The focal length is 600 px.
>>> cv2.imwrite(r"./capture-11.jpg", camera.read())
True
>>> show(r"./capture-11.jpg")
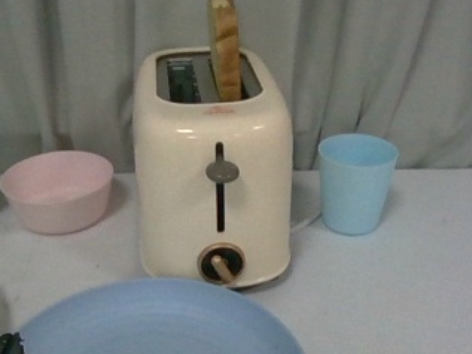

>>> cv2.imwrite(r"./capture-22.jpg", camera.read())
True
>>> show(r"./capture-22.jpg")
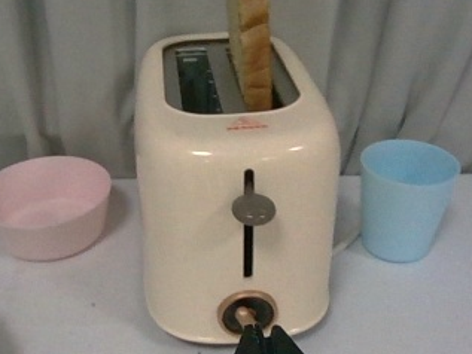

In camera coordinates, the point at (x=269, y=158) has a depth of 341 mm.
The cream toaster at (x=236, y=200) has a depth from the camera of 332 mm.
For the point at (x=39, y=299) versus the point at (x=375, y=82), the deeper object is the point at (x=375, y=82).
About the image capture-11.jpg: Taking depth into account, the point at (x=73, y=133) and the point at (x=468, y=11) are 439 mm apart.
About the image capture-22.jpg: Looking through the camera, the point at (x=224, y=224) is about 353 mm away.
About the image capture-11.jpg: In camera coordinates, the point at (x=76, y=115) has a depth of 652 mm.
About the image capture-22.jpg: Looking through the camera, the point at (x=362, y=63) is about 544 mm away.
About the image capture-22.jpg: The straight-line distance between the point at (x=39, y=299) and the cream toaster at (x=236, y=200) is 215 mm.
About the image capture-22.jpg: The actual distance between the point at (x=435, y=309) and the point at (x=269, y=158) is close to 211 mm.
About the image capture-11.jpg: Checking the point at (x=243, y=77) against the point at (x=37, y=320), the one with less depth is the point at (x=37, y=320).
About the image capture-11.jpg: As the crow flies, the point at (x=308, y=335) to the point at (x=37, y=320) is 215 mm.
